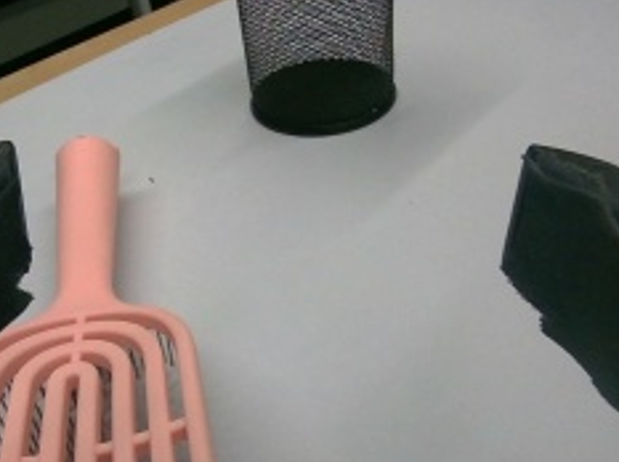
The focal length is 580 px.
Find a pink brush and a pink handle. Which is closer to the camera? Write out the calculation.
Pink brush: at (86, 455), depth ~ 13.6 cm
Pink handle: at (88, 155), depth ~ 25.9 cm
Compare the depths: 13.6 < 25.9
Answer: pink brush
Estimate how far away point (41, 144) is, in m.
0.355
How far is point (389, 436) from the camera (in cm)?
16.7
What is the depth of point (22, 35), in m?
1.729
